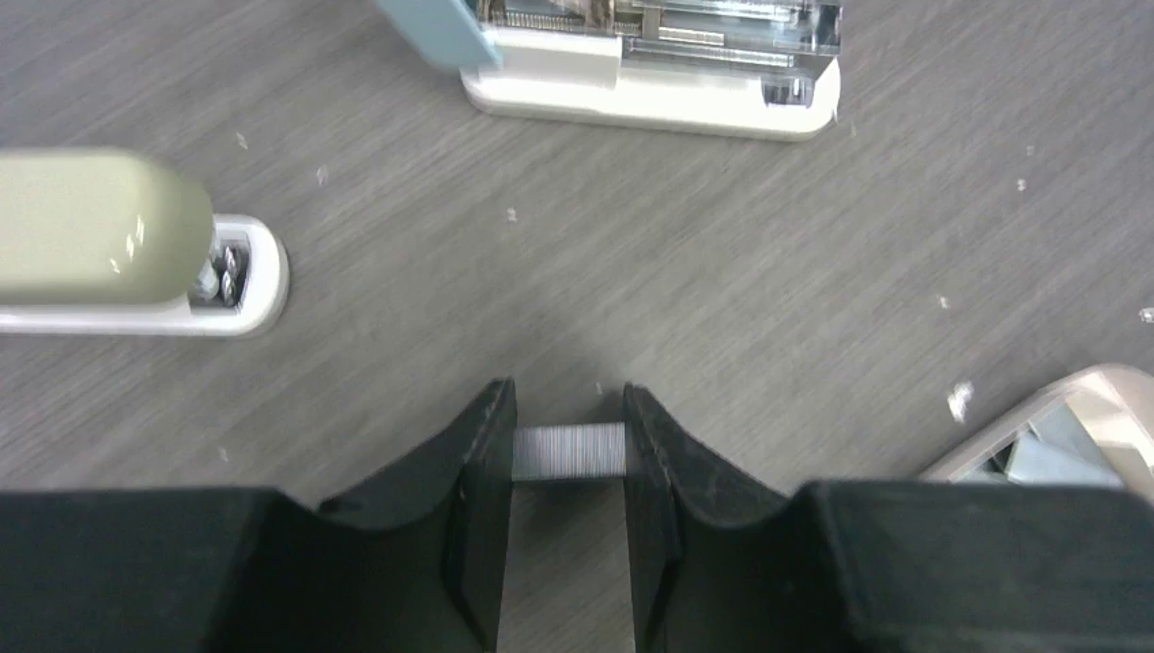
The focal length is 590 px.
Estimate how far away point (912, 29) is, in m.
0.179
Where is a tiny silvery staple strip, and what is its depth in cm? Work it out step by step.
Position in the image: (558, 452)
Edges: (568, 426), (570, 479)
Size in the image = sqrt((570 - 568)**2 + (479 - 426)**2) = 53 px
Physical size ~ 1.3 cm
Distance = focal length * physical size / size in the image = 590 * 1.3 / 53 = 14.5 cm
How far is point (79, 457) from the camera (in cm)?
14.6
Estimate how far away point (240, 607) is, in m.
0.036
